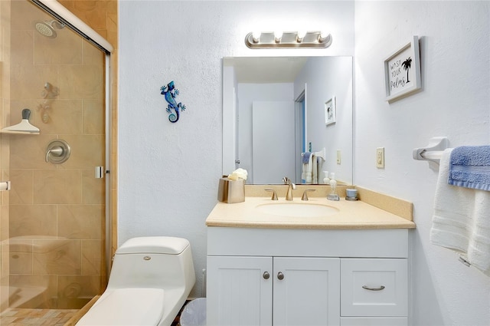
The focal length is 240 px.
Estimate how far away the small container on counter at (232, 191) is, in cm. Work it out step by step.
Edge pixels: (217, 190), (244, 190)
Real size: about 16.6 cm
Size in pixels = 244 - 217 = 27 px
Depth = focal length * real size / size in pixels = 240 * 16.6 / 27 = 147.6 cm
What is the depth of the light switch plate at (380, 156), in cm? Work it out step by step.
Edge pixels: (380, 147), (380, 168)
Real size: about 11.7 cm
Size in pixels = 168 - 147 = 21 px
Depth = focal length * real size / size in pixels = 240 * 11.7 / 21 = 133.7 cm
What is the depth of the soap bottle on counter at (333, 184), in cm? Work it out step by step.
Edge pixels: (333, 172), (333, 200)
Real size: about 18.6 cm
Size in pixels = 200 - 172 = 28 px
Depth = focal length * real size / size in pixels = 240 * 18.6 / 28 = 159.4 cm
